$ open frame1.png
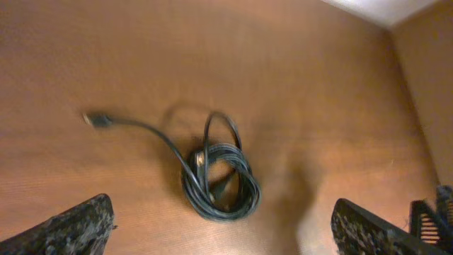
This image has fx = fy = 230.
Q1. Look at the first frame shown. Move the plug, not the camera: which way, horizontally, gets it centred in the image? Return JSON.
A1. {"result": "right"}

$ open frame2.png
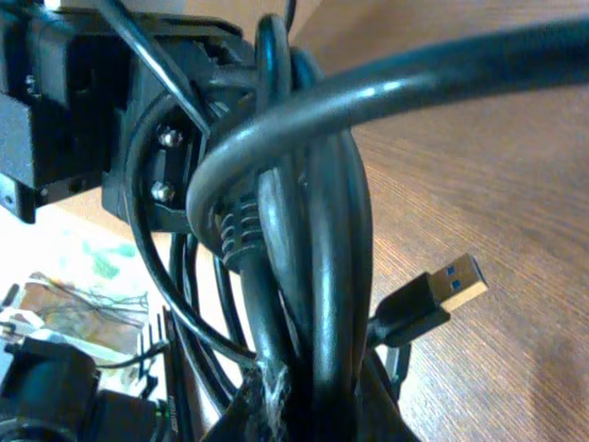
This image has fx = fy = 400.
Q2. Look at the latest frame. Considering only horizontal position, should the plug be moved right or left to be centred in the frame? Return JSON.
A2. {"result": "left"}

